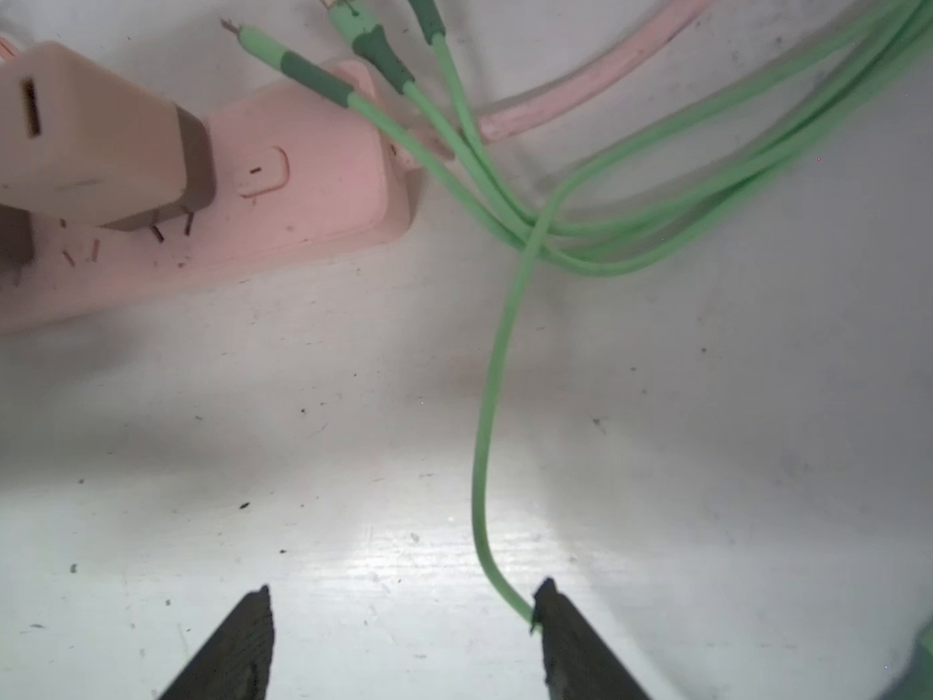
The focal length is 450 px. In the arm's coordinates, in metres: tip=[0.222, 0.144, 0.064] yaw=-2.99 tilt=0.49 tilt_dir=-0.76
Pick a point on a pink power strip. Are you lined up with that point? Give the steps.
Pink power strip: at (340, 206)
Going straight down, the gripper lands at: (459, 508)
Gap right in the picture ~ -0.031 m
Gap up in the picture ~ 0.089 m
Picture right, in the arm's axes = (cos(yaw), sin(yaw)) = (cos(-2.99), sin(-2.99)) = (-0.989, -0.151)
Picture up, in the arm's axes = (-sin(yaw), cos(yaw)) = (0.151, -0.989)
Move = gap right * picture right + gap up * picture up = -0.031 * (-0.989, -0.151) + 0.089 * (0.151, -0.989) = (0.044, -0.083) m
Goal = tip + move = (0.222, 0.144) + (0.044, -0.083) = (0.266, 0.061) m
Distance to move = sqrt(0.044**2 + (-0.083)**2) = 0.094 m
Lined up (within 0.02 m)? 0.094 >= 0.02, so no
